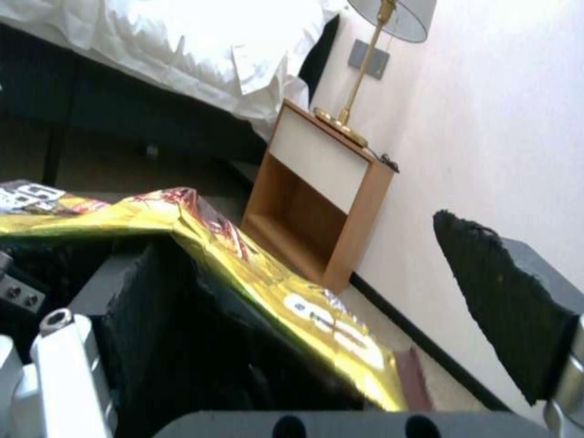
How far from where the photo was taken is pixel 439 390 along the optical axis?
3.369 ft

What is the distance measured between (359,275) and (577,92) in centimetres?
92.4

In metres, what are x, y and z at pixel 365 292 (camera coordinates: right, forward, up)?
(0.333, 1.332, -0.245)

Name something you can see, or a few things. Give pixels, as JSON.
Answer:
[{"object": "gold snack wrapper", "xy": [243, 249]}]

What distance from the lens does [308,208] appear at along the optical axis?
4.521 ft

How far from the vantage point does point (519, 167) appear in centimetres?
108.6

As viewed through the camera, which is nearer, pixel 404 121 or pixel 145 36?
pixel 145 36

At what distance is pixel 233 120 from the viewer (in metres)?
1.08

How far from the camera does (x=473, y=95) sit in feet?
3.83

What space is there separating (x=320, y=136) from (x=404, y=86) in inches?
20.73

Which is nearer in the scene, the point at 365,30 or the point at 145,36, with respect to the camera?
the point at 145,36

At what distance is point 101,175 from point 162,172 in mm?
281

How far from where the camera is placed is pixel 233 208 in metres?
1.34

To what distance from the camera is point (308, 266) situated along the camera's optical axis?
1.09 metres

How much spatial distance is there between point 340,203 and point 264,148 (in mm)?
462

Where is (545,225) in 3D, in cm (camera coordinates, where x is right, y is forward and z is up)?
(90.3, 104.3, -1.4)

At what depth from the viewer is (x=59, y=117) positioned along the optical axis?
663 millimetres

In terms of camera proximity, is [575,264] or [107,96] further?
[575,264]
